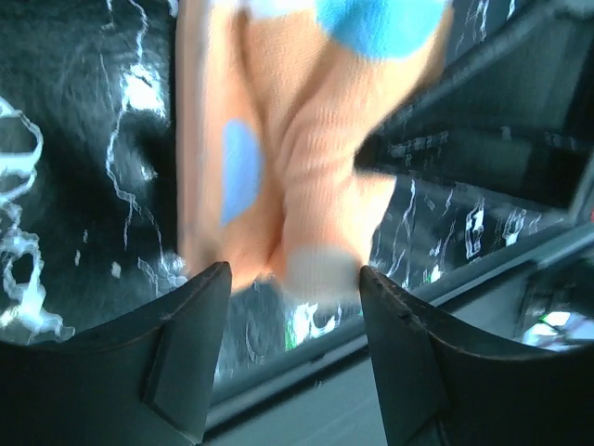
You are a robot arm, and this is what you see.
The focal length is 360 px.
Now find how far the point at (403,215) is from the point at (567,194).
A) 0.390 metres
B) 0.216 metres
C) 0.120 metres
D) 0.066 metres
C
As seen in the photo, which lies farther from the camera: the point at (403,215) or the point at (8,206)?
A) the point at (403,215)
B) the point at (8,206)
A
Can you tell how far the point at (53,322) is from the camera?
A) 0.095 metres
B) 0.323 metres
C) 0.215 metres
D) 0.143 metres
D
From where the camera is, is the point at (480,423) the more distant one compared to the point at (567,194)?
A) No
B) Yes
A
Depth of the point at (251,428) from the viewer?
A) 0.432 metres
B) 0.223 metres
B
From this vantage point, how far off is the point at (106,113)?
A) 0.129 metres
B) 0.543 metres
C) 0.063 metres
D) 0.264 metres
A
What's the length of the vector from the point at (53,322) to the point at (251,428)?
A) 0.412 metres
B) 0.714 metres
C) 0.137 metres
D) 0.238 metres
C
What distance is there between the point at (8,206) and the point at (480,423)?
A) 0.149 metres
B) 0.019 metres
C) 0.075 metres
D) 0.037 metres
A
